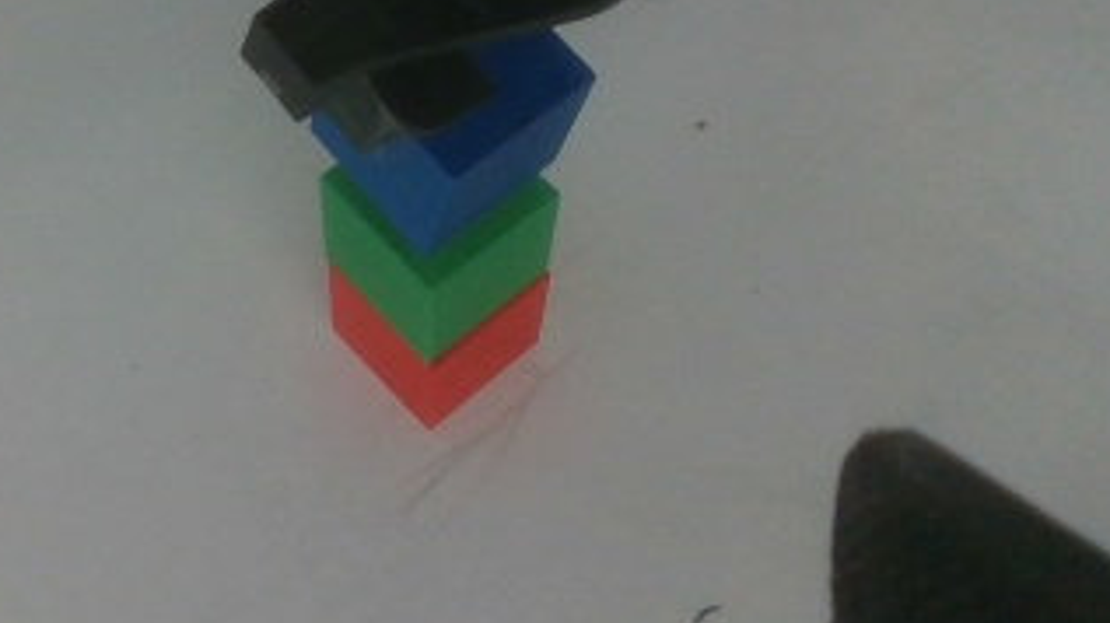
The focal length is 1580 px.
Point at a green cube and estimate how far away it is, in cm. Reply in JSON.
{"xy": [439, 292], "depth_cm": 43.5}
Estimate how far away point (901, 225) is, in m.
0.554
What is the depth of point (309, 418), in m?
0.534
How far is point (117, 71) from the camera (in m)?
0.623
